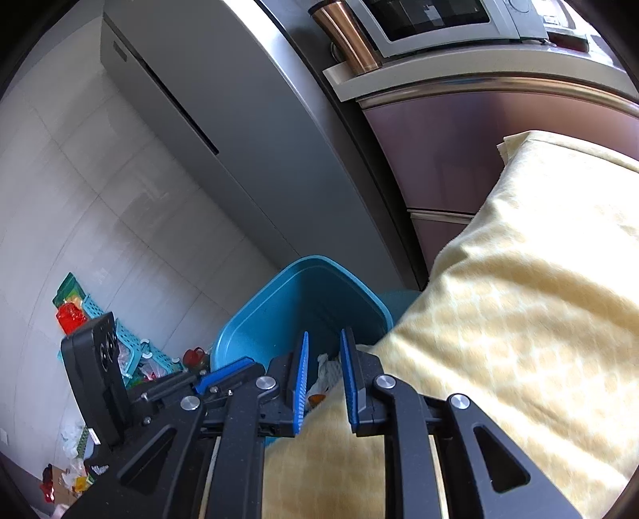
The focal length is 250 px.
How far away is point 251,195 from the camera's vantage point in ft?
2.937

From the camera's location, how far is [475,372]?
0.303 ft

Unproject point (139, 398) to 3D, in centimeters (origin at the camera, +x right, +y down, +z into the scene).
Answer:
(-15.5, 10.4, 14.8)

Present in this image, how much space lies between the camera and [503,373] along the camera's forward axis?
8.4cm

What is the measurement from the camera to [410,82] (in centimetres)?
32.2

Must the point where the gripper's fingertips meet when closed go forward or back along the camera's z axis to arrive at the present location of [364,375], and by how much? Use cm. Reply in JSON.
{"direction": "back", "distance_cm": 4.3}

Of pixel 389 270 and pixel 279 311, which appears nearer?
pixel 279 311

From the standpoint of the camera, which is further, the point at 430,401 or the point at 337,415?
the point at 337,415

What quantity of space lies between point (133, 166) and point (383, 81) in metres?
1.191

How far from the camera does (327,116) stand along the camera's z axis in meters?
0.449

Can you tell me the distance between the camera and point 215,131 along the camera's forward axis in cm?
63.9

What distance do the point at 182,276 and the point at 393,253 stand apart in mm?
1085

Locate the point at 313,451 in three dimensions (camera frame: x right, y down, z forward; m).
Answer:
(-0.004, 0.093, 0.106)

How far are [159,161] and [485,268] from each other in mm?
1375

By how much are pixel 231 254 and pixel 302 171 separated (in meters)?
0.903

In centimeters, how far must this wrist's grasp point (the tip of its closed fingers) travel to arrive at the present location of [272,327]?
22.4

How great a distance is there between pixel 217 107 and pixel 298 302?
610 mm

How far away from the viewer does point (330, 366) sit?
0.383 m

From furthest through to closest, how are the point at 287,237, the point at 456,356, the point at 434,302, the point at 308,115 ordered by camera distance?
1. the point at 287,237
2. the point at 308,115
3. the point at 434,302
4. the point at 456,356

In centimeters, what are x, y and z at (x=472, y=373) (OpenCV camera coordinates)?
(7.1, 4.6, 9.3)

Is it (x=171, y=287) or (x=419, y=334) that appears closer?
(x=419, y=334)

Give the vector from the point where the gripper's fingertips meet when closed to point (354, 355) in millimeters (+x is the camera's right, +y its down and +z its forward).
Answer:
(12, -4, -31)

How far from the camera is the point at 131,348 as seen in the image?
2.708ft

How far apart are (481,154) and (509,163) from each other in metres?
0.279

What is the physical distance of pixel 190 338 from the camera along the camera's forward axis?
1.267m

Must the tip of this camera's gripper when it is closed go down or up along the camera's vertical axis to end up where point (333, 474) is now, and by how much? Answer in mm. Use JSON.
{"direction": "down", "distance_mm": 61}

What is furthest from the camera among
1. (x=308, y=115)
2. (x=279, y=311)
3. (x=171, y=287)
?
(x=171, y=287)
